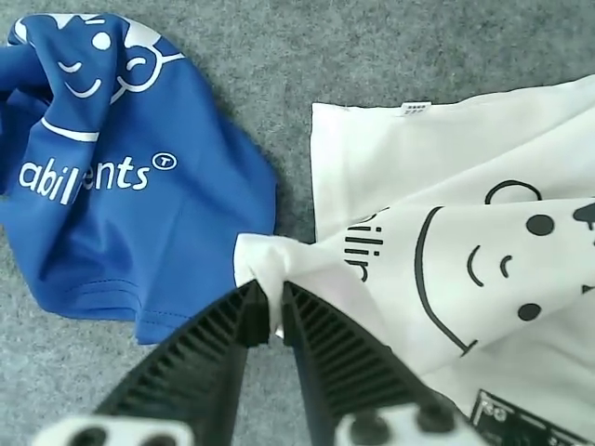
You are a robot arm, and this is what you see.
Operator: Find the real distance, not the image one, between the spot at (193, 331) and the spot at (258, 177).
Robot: Straight line: 126 mm.
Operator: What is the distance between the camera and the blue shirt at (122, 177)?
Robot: Roughly 211 mm from the viewpoint.
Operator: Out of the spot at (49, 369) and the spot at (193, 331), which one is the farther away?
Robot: The spot at (49, 369) sits farther back.
